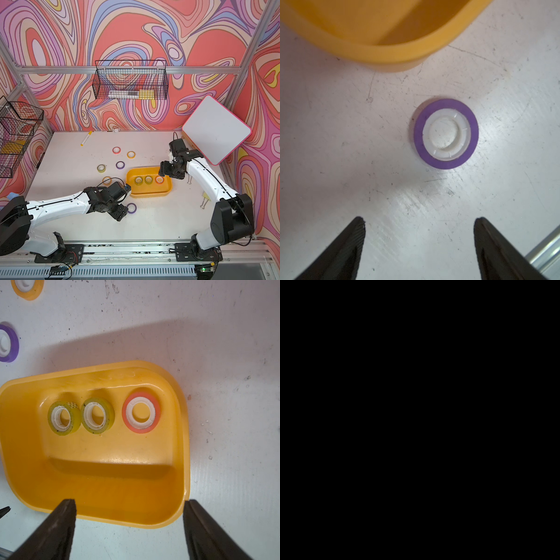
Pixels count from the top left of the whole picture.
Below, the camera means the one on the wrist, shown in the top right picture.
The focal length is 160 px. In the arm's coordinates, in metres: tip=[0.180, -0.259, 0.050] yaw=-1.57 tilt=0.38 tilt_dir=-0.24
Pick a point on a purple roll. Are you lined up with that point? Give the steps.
Purple roll: at (445, 134)
Where the gripper would land: (413, 195)
Offset right in the image ≈ 0.028 m
Offset up in the image ≈ 0.049 m
Image right, in the arm's axes = (cos(yaw), sin(yaw)) = (cos(-1.57), sin(-1.57)) = (0.001, -1.000)
Image up, in the arm's axes = (-sin(yaw), cos(yaw)) = (1.000, 0.001)
Move = offset right * image right + offset up * image up = 0.028 * (0.001, -1.000) + 0.049 * (1.000, 0.001) = (0.049, -0.028) m
Target = tip + move = (0.180, -0.259) + (0.049, -0.028) = (0.229, -0.287) m
Length of the move = sqrt(0.049^2 + (-0.028)^2) = 0.056 m
Lined up (within 0.02 m)? 0.056 >= 0.02, so no
